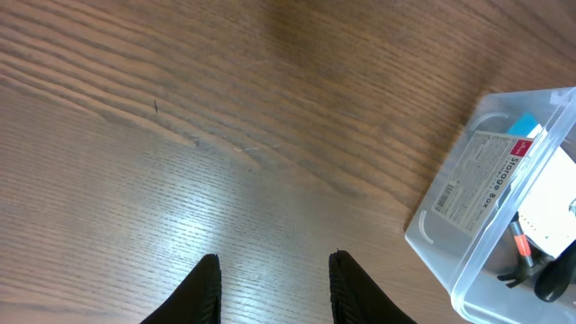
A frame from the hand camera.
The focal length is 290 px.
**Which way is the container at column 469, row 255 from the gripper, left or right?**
right

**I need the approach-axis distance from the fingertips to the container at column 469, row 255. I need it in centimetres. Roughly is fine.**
8

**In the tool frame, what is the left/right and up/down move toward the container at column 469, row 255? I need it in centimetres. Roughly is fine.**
13 to the right; 8 down

